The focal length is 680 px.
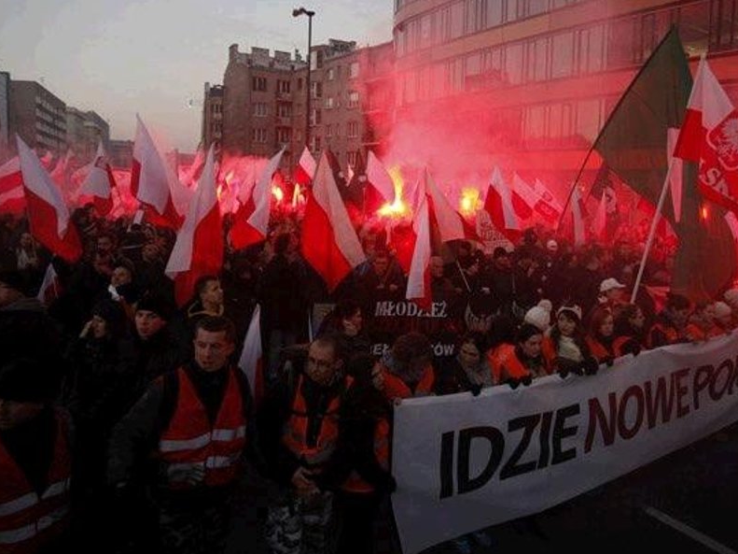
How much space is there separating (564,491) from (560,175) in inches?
1232

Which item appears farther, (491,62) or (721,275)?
(491,62)

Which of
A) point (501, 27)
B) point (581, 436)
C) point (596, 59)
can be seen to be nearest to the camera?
point (581, 436)

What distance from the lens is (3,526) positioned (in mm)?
2849

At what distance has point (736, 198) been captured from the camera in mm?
7118

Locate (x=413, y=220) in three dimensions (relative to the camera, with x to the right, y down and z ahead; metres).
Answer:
(0.60, -0.75, 9.09)

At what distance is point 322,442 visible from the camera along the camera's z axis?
3884mm

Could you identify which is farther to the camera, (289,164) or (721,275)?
(289,164)

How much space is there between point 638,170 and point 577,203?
561 cm

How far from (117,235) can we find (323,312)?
22.2ft

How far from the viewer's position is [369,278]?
761 cm

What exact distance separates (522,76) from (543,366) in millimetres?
34421

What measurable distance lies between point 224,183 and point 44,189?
36.7 feet

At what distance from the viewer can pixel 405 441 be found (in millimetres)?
4326

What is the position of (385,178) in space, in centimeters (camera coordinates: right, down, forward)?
(32, -188, 1301)

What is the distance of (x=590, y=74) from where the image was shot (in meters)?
33.2

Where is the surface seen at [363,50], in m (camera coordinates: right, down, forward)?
(-0.58, -22.68, 67.95)

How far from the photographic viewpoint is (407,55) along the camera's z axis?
47.9 m

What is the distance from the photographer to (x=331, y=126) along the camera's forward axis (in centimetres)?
7303

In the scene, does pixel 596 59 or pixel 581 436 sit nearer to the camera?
pixel 581 436

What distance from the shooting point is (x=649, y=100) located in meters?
7.57

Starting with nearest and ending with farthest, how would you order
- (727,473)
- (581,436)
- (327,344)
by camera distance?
(327,344)
(581,436)
(727,473)

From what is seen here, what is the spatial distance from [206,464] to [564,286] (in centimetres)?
895
